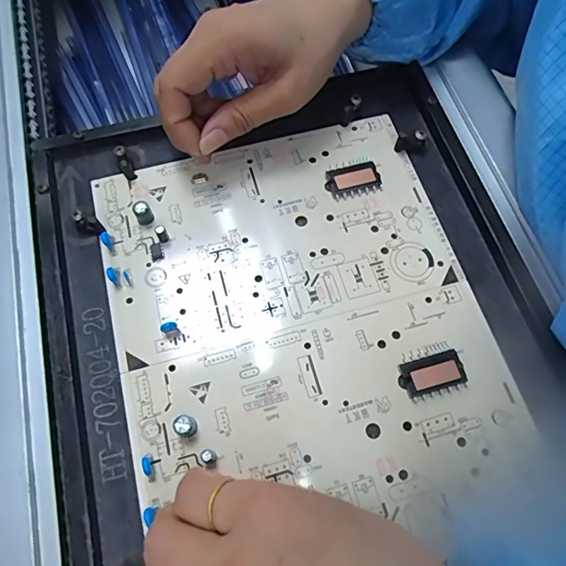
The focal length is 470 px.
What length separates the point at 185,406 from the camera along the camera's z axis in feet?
0.82

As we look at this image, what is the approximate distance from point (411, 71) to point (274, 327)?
0.682ft

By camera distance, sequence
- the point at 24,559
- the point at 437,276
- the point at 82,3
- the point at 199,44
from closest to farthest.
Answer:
1. the point at 24,559
2. the point at 199,44
3. the point at 437,276
4. the point at 82,3

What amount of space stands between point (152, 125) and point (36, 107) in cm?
10.0

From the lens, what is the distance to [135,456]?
241 mm

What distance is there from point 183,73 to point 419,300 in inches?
7.28

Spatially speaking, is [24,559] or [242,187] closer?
[24,559]

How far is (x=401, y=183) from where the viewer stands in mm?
306

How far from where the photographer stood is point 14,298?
0.879 ft

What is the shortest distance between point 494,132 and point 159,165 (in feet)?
0.74

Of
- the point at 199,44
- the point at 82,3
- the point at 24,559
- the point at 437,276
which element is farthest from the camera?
the point at 82,3

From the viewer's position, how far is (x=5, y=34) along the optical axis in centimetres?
35.3

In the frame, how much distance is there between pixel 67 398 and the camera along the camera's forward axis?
24.3 cm

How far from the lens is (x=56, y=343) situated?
25.2 cm

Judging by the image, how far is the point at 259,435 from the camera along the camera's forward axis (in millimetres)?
245

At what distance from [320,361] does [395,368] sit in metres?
0.04

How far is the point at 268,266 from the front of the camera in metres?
0.28

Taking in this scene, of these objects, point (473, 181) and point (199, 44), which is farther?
point (473, 181)

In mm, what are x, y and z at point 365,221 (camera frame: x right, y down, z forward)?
(52, -39, 295)

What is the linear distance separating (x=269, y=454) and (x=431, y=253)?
5.99 inches

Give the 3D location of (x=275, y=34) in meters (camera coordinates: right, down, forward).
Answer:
(-0.004, -0.137, 0.257)

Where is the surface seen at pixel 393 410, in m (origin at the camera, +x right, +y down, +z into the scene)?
(0.059, 0.069, 0.251)

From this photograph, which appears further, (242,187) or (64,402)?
(242,187)
